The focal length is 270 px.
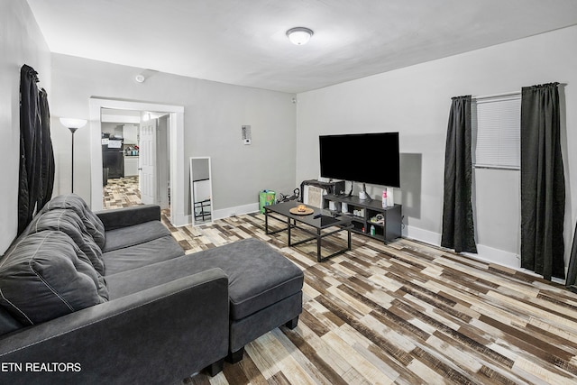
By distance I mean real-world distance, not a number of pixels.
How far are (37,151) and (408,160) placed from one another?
425 cm

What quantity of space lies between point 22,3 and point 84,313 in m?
2.52

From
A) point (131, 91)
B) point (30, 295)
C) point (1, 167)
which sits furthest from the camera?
point (131, 91)

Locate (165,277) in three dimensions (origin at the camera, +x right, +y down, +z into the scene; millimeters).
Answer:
(-812, 559, 1781)

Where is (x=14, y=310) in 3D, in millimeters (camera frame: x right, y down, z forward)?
(-1083, 468, 1068)

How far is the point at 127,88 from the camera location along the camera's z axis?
3932 millimetres

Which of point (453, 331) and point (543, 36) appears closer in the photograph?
point (453, 331)

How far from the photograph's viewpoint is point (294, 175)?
6.12 meters

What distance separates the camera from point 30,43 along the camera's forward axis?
2348 millimetres

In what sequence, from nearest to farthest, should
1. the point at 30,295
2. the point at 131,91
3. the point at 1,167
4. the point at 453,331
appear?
1. the point at 30,295
2. the point at 1,167
3. the point at 453,331
4. the point at 131,91

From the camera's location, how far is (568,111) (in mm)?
2641

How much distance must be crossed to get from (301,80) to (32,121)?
3698 mm

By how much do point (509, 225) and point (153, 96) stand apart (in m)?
5.10

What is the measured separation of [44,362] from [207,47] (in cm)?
315

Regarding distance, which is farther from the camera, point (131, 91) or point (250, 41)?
point (131, 91)

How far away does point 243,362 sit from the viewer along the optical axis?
5.77ft

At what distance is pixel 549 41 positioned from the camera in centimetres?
271

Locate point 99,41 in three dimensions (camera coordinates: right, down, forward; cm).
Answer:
(-212, -169, 303)

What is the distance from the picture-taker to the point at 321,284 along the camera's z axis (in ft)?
8.95

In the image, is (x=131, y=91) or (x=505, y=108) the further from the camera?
(x=131, y=91)

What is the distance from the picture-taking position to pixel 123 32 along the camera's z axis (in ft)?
9.13

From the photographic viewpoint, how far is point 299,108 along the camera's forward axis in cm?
587

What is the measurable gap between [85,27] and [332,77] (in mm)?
3299
